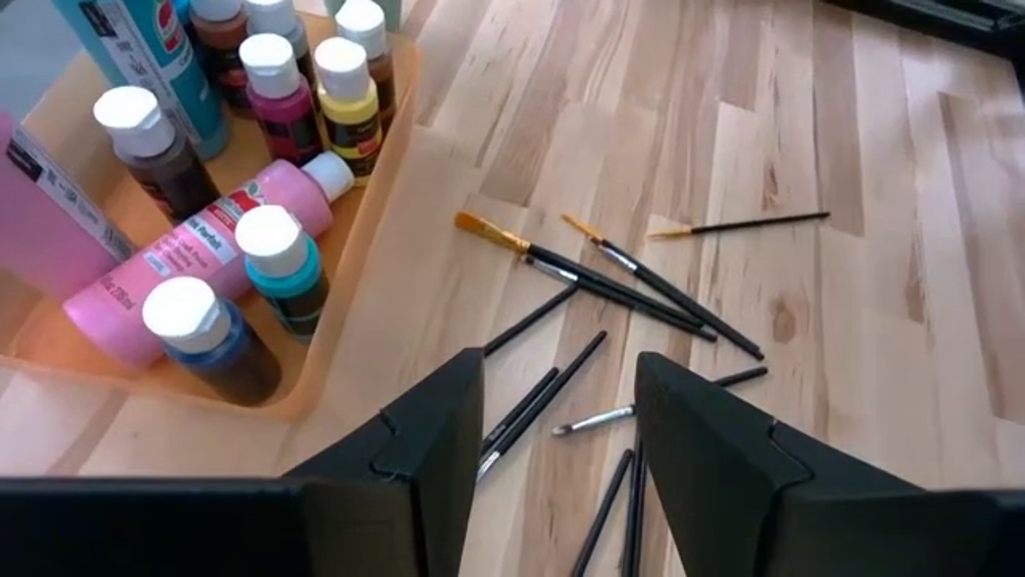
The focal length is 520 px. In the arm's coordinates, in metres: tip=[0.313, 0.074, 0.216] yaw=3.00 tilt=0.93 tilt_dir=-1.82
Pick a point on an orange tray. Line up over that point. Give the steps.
Orange tray: pixel (48, 351)
Where the gripper would land: (483, 532)
Offset right in the picture ≈ -0.244 m
Offset up in the picture ≈ 0.084 m
Picture right, in the arm's axes = (cos(yaw), sin(yaw)) = (cos(3.00), sin(3.00)) = (-0.990, 0.141)
Picture up, in the arm's axes = (-sin(yaw), cos(yaw)) = (-0.141, -0.990)
Move = offset right × picture right + offset up × picture up = -0.244 × (-0.990, 0.141) + 0.084 × (-0.141, -0.990) = (0.230, -0.118) m
Target = tip + move = (0.313, 0.074) + (0.230, -0.118) = (0.543, -0.044) m
Length of the move = √(0.230² + (-0.118)²) = 0.259 m
Lined up before moving (within 0.02 m)? 0.259 ≥ 0.02, so no
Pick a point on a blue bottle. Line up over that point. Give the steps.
Blue bottle: pixel (130, 31)
Where the gripper would land: (483, 532)
Offset right in the picture ≈ -0.195 m
Offset up in the picture ≈ 0.209 m
Picture right, in the arm's axes = (cos(yaw), sin(yaw)) = (cos(3.00), sin(3.00)) = (-0.990, 0.141)
Picture up, in the arm's axes = (-sin(yaw), cos(yaw)) = (-0.141, -0.990)
Move = offset right × picture right + offset up × picture up = -0.195 × (-0.990, 0.141) + 0.209 × (-0.141, -0.990) = (0.164, -0.234) m
Target = tip + move = (0.313, 0.074) + (0.164, -0.234) = (0.477, -0.160) m
Length of the move = √(0.164² + (-0.234)²) = 0.286 m
Lined up before moving (within 0.02 m)? 0.286 ≥ 0.02, so no
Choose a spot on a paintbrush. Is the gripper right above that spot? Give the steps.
Paintbrush: pixel (617, 255)
Where the gripper would land: (483, 532)
Offset right in the picture ≈ 0.087 m
Offset up in the picture ≈ 0.177 m
Picture right, in the arm's axes = (cos(yaw), sin(yaw)) = (cos(3.00), sin(3.00)) = (-0.990, 0.141)
Picture up, in the arm's axes = (-sin(yaw), cos(yaw)) = (-0.141, -0.990)
Move = offset right × picture right + offset up × picture up = 0.087 × (-0.990, 0.141) + 0.177 × (-0.141, -0.990) = (-0.111, -0.163) m
Target = tip + move = (0.313, 0.074) + (-0.111, -0.163) = (0.202, -0.089) m
Length of the move = √((-0.111)² + (-0.163)²) = 0.197 m
Lined up (within 0.02 m)? 0.197 ≥ 0.02, so no
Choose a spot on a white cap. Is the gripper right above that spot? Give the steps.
White cap: pixel (125, 109)
Where the gripper would land: (483, 532)
Offset right in the picture ≈ -0.185 m
Offset up in the picture ≈ 0.162 m
Picture right, in the arm's axes = (cos(yaw), sin(yaw)) = (cos(3.00), sin(3.00)) = (-0.990, 0.141)
Picture up, in the arm's axes = (-sin(yaw), cos(yaw)) = (-0.141, -0.990)
Move = offset right × picture right + offset up × picture up = -0.185 × (-0.990, 0.141) + 0.162 × (-0.141, -0.990) = (0.160, -0.186) m
Target = tip + move = (0.313, 0.074) + (0.160, -0.186) = (0.473, -0.112) m
Length of the move = √(0.160² + (-0.186)²) = 0.245 m
Lined up (within 0.02 m)? 0.245 ≥ 0.02, so no
